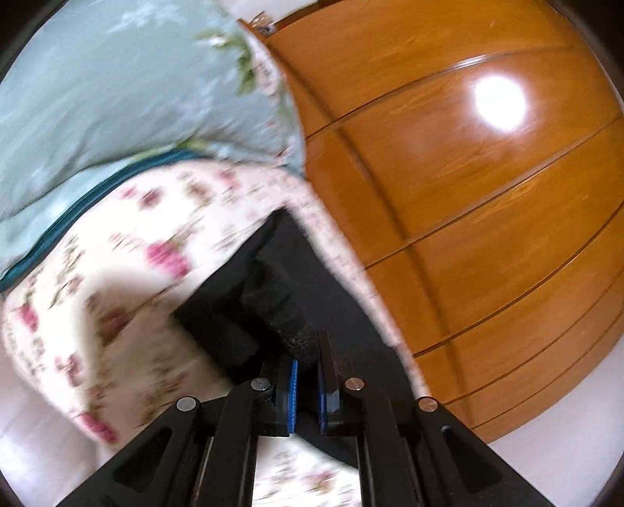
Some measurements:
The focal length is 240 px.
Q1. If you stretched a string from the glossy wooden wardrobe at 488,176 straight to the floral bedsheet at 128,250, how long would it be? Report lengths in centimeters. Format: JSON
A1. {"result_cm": 77.3}

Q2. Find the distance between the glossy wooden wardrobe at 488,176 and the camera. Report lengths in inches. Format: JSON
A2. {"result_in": 19.6}

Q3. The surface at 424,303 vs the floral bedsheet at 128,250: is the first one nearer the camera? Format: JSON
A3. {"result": false}

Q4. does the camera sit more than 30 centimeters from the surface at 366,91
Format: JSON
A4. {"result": true}

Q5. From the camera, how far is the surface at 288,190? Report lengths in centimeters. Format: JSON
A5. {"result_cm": 37.1}

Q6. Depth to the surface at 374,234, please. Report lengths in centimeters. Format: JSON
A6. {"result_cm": 63.7}

